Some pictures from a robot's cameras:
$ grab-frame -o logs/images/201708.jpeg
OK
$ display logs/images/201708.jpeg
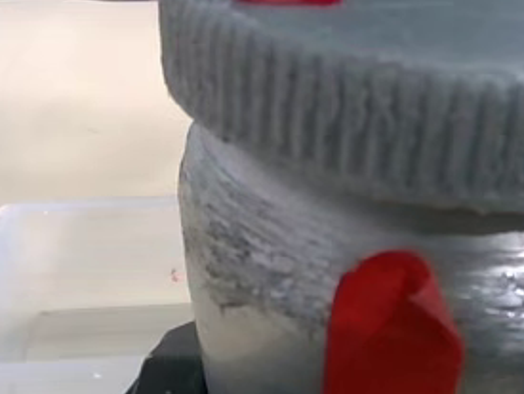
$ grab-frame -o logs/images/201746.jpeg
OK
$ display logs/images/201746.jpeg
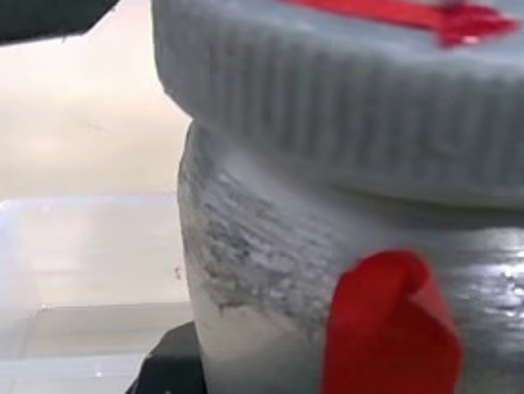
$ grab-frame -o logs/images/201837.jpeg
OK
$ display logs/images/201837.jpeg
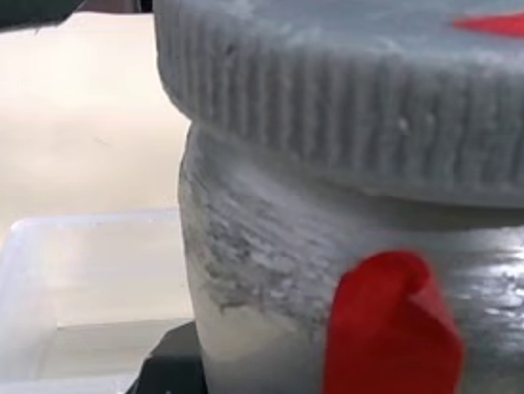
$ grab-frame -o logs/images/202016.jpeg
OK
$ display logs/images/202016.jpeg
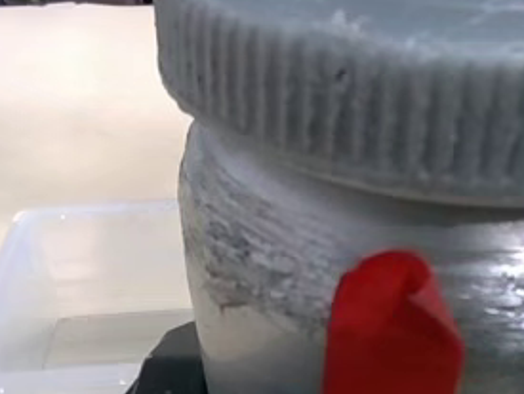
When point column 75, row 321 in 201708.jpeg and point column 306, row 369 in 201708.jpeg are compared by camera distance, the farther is point column 75, row 321 in 201708.jpeg.
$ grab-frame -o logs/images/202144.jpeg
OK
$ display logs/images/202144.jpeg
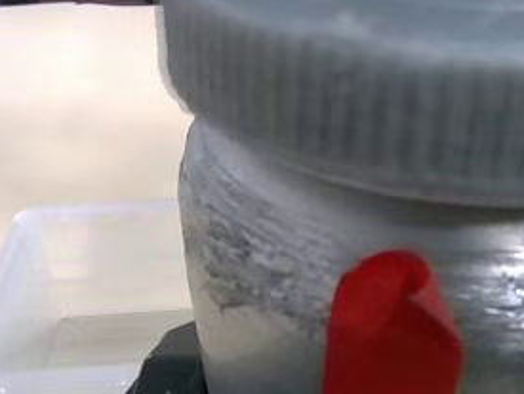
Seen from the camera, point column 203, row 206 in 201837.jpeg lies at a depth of 6.2 centimeters.
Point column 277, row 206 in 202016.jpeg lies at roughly 5.7 centimeters from the camera.
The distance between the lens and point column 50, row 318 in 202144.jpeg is 29.3 centimeters.
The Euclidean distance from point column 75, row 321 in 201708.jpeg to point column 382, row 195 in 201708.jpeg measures 26.5 centimeters.
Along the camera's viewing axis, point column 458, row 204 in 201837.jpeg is 5.0 centimeters out.
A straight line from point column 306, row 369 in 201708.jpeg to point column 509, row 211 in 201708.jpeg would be 2.0 centimeters long.
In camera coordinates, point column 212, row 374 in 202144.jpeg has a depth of 6.7 centimeters.
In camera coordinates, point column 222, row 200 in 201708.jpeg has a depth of 6.1 centimeters.
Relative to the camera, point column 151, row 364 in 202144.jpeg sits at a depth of 7.4 centimeters.
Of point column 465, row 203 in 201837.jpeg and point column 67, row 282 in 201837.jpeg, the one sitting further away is point column 67, row 282 in 201837.jpeg.
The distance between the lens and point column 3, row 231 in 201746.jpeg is 26.7 centimeters.
